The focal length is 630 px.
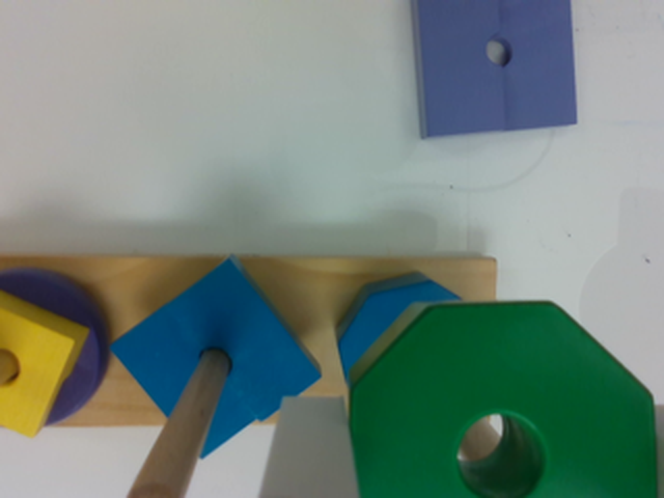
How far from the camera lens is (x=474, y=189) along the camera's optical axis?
34.0cm

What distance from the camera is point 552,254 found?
34.5 centimetres

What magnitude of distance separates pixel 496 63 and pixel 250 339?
0.19 meters

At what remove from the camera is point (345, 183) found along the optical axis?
0.34m

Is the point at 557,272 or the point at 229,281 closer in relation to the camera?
the point at 229,281

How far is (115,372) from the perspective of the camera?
321 mm

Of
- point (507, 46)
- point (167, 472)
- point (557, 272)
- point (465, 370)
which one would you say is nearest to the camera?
point (465, 370)

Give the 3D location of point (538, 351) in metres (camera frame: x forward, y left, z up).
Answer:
(0.109, -0.035, -0.018)

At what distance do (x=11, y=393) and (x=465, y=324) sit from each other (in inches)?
9.68

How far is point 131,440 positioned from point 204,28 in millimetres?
222

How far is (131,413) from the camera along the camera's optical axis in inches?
12.78

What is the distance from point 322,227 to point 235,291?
0.07 metres

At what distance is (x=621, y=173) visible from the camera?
0.34 meters

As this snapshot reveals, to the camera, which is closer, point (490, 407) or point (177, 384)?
point (490, 407)

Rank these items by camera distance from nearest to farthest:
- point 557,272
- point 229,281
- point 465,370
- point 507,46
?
point 465,370 → point 229,281 → point 507,46 → point 557,272

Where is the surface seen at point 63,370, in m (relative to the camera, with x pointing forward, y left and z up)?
(0.285, 0.120, -0.055)

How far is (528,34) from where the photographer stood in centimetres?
32.1

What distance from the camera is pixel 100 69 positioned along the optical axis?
0.33m

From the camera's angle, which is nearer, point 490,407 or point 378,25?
point 490,407

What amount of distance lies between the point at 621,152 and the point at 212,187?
0.22m

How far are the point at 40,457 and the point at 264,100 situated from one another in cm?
22.6

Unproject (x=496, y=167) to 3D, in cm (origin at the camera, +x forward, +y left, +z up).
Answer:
(33.9, -8.6, 4.3)

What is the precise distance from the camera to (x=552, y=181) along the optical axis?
0.34 meters
